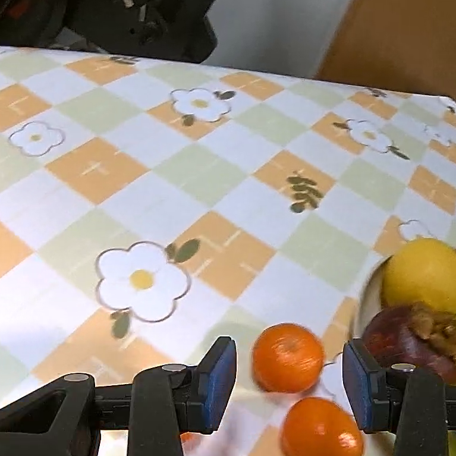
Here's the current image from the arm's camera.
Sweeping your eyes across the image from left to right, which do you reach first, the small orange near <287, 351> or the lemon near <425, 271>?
The small orange
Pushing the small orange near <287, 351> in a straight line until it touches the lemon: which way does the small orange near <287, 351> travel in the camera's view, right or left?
Right
